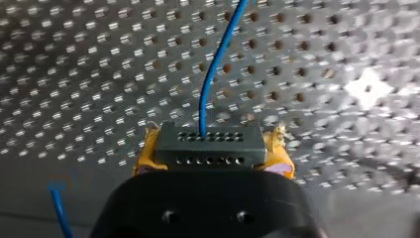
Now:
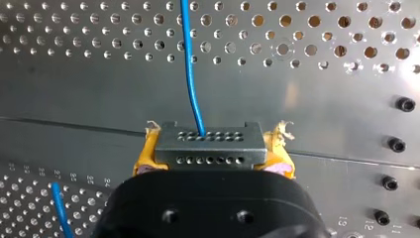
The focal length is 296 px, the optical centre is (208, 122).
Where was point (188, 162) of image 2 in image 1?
moved
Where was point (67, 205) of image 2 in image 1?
out of view
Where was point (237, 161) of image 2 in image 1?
moved
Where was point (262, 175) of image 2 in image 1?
on the gripper
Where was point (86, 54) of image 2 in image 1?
out of view
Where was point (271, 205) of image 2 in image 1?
on the gripper
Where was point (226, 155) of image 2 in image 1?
moved
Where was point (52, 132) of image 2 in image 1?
out of view
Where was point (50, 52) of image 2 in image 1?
out of view
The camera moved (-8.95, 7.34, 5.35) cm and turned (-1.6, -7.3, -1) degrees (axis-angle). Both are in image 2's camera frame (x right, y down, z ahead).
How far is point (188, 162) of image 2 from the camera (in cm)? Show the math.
In image 1: it moved, so can't triangulate
Depth ≈ 11.7 cm
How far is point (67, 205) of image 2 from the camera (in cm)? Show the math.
In image 1: out of view, so can't triangulate
Depth ≈ 32.2 cm
